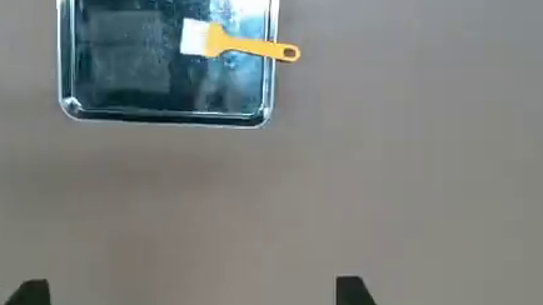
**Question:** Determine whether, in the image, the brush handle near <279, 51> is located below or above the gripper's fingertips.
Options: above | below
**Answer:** above

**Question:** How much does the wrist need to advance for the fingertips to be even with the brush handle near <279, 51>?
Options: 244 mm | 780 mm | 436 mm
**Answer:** 436 mm

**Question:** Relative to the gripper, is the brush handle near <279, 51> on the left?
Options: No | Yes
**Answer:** No

